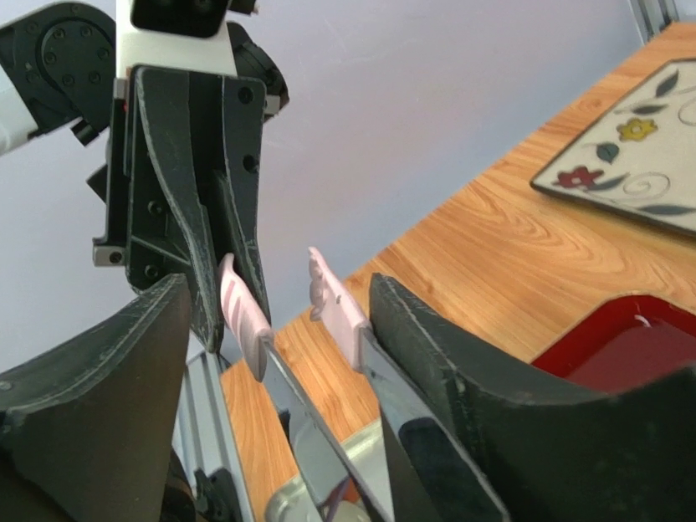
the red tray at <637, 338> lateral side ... right
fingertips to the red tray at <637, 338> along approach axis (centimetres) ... 10.3
